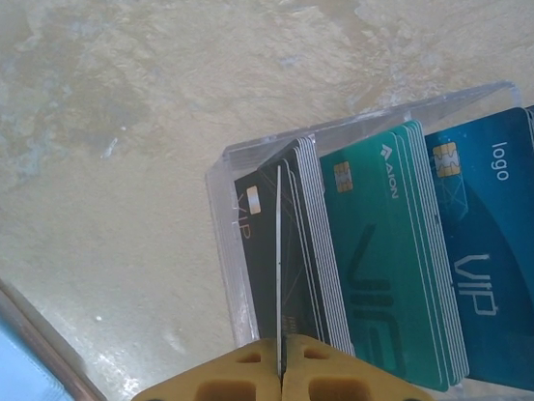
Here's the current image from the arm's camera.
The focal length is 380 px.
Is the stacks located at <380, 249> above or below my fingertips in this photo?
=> above
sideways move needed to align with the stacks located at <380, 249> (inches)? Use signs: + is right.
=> 1.3
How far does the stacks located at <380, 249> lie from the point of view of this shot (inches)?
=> 5.3
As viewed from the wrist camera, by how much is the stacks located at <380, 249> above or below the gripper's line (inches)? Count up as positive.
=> 0.1
